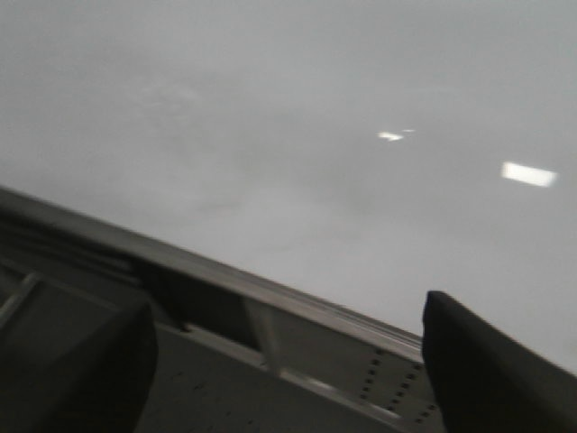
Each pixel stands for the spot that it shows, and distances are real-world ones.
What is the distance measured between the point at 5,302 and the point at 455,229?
4.050 ft

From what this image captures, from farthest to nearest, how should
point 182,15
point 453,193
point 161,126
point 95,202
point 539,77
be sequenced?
point 95,202, point 161,126, point 182,15, point 453,193, point 539,77

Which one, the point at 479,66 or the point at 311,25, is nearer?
the point at 479,66

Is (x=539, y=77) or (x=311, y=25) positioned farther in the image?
(x=311, y=25)

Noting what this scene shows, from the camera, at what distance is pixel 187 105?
313mm

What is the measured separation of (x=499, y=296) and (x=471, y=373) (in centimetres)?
20.9

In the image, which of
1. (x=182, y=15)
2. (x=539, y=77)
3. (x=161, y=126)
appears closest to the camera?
(x=539, y=77)

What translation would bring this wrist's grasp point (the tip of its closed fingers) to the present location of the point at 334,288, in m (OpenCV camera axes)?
(0.029, 0.025, 0.193)

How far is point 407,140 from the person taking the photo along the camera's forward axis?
27.0cm

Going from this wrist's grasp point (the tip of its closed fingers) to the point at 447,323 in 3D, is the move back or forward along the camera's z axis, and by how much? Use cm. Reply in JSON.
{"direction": "back", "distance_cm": 1.9}

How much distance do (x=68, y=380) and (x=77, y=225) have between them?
323mm

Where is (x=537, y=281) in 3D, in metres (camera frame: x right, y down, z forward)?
(0.147, 0.045, 0.266)

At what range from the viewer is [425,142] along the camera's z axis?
267mm

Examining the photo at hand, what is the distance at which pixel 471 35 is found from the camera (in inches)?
9.69

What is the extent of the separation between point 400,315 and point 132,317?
23.3 cm

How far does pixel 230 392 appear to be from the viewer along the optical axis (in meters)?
1.038

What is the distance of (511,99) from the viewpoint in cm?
24.7

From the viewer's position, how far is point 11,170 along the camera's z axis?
381 millimetres

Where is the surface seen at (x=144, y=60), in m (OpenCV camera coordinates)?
(-0.105, -0.104, 0.315)

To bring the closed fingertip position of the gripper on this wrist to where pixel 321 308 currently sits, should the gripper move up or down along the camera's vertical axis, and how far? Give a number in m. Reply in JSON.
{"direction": "down", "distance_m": 0.041}

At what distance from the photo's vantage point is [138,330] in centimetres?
9.8

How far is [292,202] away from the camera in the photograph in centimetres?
30.5

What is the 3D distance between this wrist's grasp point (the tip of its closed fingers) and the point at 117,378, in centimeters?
4.6

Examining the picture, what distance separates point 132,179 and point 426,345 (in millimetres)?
286

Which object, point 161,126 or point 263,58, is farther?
point 161,126

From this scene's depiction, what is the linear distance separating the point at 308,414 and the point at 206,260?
80.3 cm

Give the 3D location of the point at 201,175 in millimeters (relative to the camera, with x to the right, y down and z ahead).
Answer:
(-66, -23, 323)
